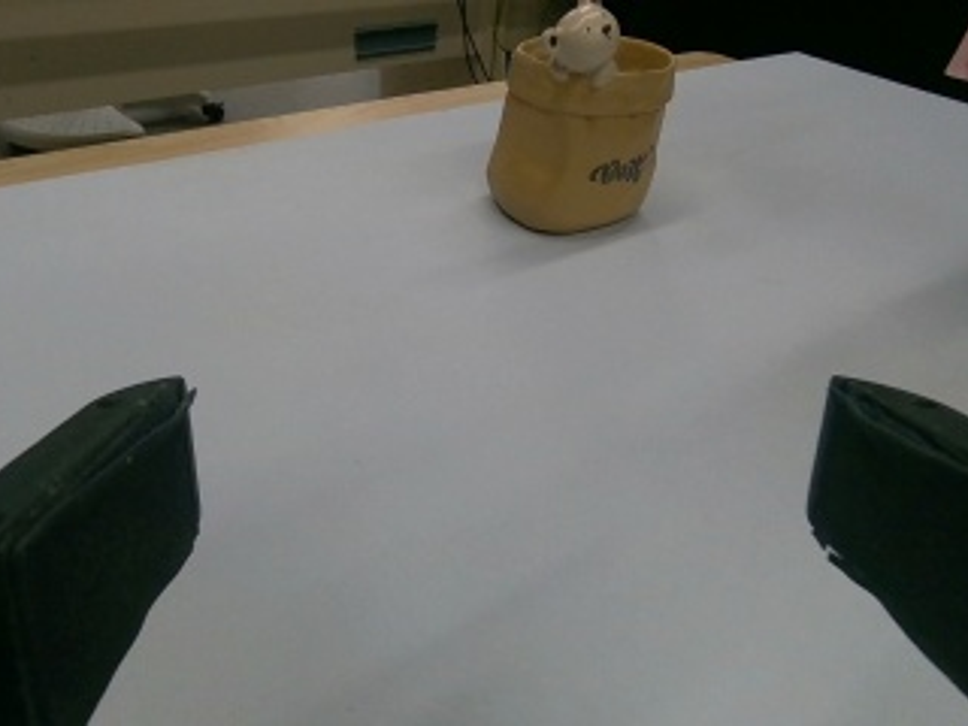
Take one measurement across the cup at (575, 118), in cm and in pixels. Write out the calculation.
True span ~ 7.4 cm
Opposite edges: (507, 103), (658, 136)
Apparent span = sqrt((658 - 507)**2 + (136 - 103)**2) = 155 px
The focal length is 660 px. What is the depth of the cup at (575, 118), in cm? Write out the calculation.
Depth = focal length * true span / apparent span = 660 * 7.4 / 155 = 31.5 cm
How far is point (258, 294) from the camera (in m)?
0.28
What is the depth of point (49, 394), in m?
0.23
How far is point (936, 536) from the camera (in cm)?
7.2
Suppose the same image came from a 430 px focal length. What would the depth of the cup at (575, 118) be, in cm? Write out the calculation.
Depth = focal length * true span / apparent span = 430 * 7.4 / 155 = 20.5 cm
